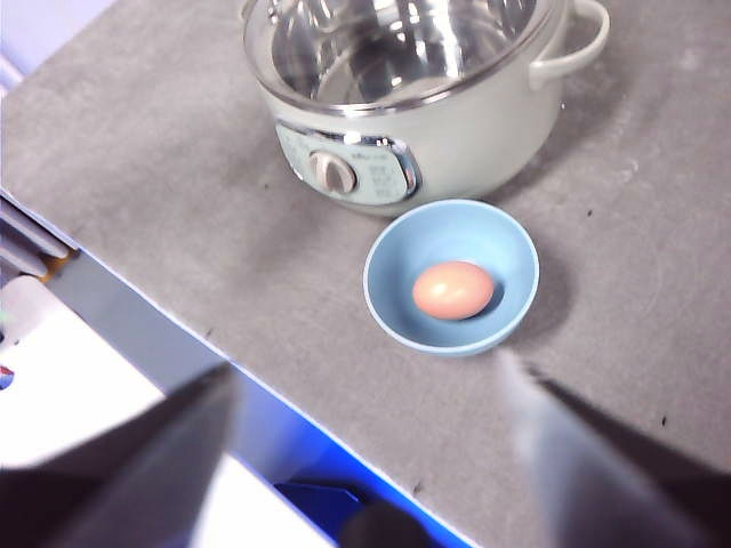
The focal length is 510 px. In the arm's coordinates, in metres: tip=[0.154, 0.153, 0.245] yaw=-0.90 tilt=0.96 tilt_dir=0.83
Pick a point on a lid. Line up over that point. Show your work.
Lid: at (354, 57)
Where the gripper would land: (449, 512)
Error right in the picture ≈ -0.055 m
Error up in the picture ≈ 0.376 m
Picture right, in the arm's axes = (cos(yaw), sin(yaw)) = (cos(-0.90), sin(-0.90)) = (0.622, -0.783)
Picture up, in the arm's axes = (-sin(yaw), cos(yaw)) = (0.783, 0.622)
Move = error right × picture right + error up × picture up = -0.055 × (0.622, -0.783) + 0.376 × (0.783, 0.622) = (0.260, 0.277) m
New position = tip + move = (0.154, 0.153) + (0.260, 0.277) = (0.414, 0.430) m
Length of the move = √(0.260² + 0.277²) = 0.380 m
Lined up before moving (within 0.02 m)? 0.380 ≥ 0.02, so no
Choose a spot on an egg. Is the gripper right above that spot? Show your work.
Egg: at (452, 290)
Where the gripper would land: (449, 512)
Error right in the picture ≈ 0.016 m
Error up in the picture ≈ 0.137 m
Picture right, in the arm's axes = (cos(yaw), sin(yaw)) = (cos(-0.90), sin(-0.90)) = (0.622, -0.783)
Picture up, in the arm's axes = (-sin(yaw), cos(yaw)) = (0.783, 0.622)
Move = error right × picture right + error up × picture up = 0.016 × (0.622, -0.783) + 0.137 × (0.783, 0.622) = (0.117, 0.073) m
New position = tip + move = (0.154, 0.153) + (0.117, 0.073) = (0.271, 0.226) m
Length of the move = √(0.117² + 0.073²) = 0.138 m
Lined up (within 0.02 m)? 0.138 ≥ 0.02, so no
